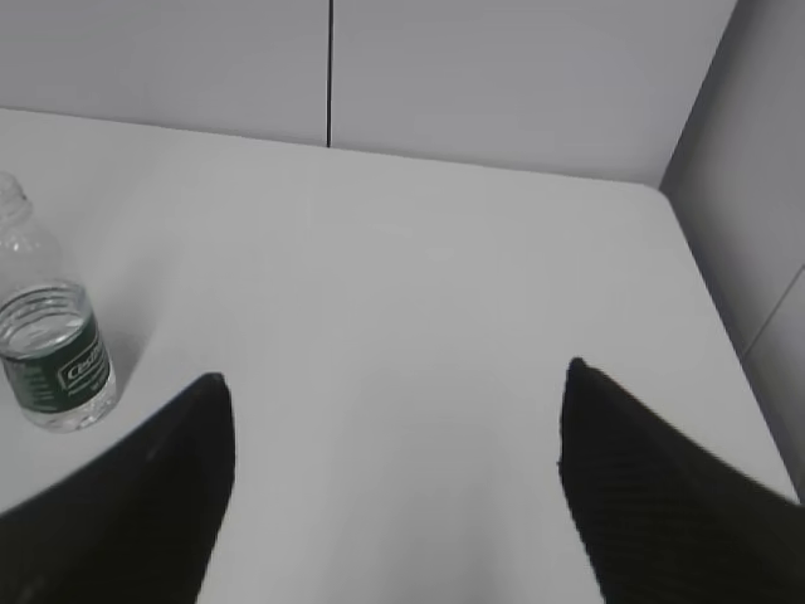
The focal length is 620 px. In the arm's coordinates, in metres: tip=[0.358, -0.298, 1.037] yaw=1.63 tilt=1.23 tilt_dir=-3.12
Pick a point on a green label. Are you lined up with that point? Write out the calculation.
Green label: at (54, 383)
Where the gripper would land if lowered vertically: below the picture
Error right in the picture ≈ -0.177 m
Error up in the picture ≈ 0.160 m
Picture right, in the arm's axes = (cos(yaw), sin(yaw)) = (cos(1.63), sin(1.63)) = (-0.059, 0.998)
Picture up, in the arm's axes = (-sin(yaw), cos(yaw)) = (-0.998, -0.059)
Move = error right * picture right + error up * picture up = -0.177 * (-0.059, 0.998) + 0.160 * (-0.998, -0.059) = (-0.149, -0.186) m
New position = tip + move = (0.358, -0.298) + (-0.149, -0.186) = (0.209, -0.484) m
Distance to move = sqrt((-0.149)^2 + (-0.186)^2) = 0.238 m
Lined up (within 0.02 m)? 0.238 >= 0.02, so no
